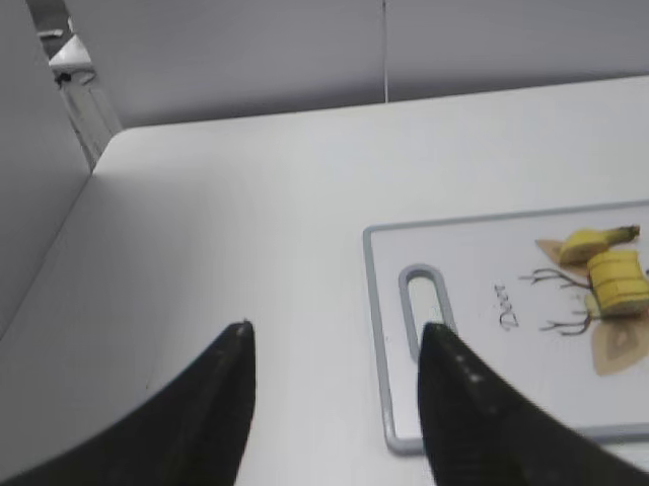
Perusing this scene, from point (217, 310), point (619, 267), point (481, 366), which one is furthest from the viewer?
point (217, 310)

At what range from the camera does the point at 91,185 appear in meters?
0.597

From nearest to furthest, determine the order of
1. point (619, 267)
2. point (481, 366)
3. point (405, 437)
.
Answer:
point (481, 366) < point (405, 437) < point (619, 267)

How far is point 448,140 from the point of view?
23.92 inches

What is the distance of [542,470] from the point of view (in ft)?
0.208

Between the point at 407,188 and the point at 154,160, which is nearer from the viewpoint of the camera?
the point at 407,188

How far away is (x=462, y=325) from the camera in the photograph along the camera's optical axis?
1.337 ft

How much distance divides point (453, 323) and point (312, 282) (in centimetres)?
13.1

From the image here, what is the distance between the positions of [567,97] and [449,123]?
0.162 meters

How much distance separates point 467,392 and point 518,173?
0.506m

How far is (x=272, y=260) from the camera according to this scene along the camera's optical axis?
0.486m

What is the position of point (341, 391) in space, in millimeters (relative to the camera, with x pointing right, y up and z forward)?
(10, -124, 380)

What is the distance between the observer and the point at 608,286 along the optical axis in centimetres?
38.7

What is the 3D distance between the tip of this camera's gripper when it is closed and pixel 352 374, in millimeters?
283

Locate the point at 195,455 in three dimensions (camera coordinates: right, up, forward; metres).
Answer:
(-0.020, -0.035, 0.077)

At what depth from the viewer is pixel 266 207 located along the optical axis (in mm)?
545

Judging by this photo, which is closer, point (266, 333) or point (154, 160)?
point (266, 333)

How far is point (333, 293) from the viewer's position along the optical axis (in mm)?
449

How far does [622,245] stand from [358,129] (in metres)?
0.330

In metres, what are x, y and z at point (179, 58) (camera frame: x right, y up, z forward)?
(-0.193, 0.223, 0.655)

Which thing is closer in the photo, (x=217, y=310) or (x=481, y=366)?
(x=481, y=366)

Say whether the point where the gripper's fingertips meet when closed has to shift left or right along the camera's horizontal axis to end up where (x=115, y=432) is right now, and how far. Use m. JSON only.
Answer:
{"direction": "left", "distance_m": 0.033}

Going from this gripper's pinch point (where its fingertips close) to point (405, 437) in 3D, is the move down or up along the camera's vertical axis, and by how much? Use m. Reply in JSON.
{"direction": "down", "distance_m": 0.113}

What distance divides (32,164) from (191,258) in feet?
0.626

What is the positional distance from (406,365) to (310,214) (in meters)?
0.204

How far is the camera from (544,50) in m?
0.659

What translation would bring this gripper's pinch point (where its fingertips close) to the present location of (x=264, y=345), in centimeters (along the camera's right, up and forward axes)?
(-5.5, -6.6, 29.5)
